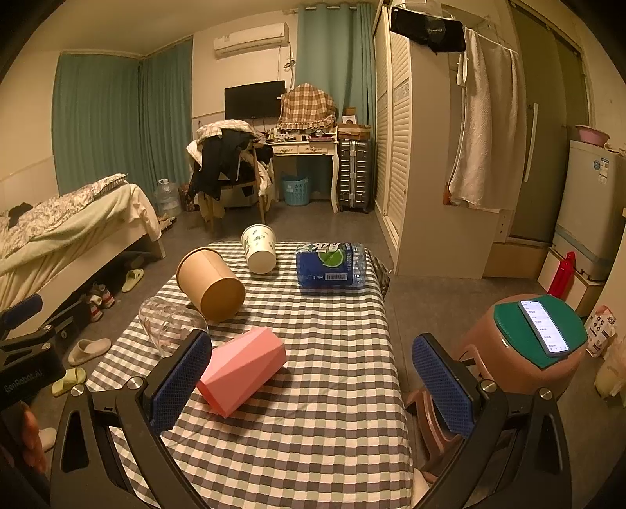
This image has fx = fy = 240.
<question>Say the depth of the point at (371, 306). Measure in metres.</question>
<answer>Estimated at 0.354 metres.</answer>
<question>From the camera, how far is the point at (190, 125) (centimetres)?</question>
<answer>Approximately 256.3 centimetres.</answer>
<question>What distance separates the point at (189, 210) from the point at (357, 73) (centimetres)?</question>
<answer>Approximately 254.4 centimetres.</answer>
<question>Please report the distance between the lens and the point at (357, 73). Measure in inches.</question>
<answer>Roughly 78.8 inches from the viewpoint.</answer>
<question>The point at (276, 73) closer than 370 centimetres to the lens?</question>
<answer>yes</answer>
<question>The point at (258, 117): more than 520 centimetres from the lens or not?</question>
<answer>no</answer>
